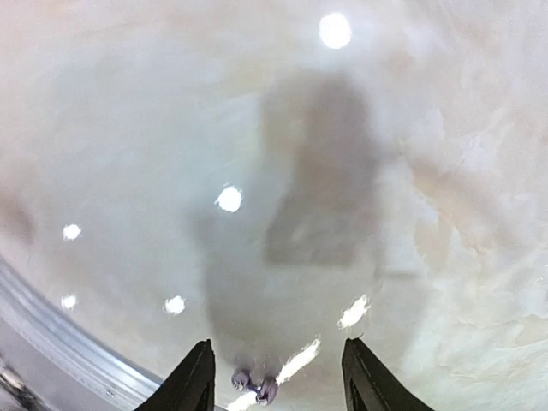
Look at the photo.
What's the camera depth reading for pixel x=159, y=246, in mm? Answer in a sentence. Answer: Measured from the camera, pixel x=159, y=246 is 136 mm away.
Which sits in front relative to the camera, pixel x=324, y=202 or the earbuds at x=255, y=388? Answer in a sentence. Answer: Between pixel x=324, y=202 and the earbuds at x=255, y=388, the one closer to the camera is pixel x=324, y=202.
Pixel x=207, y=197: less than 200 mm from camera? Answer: Yes
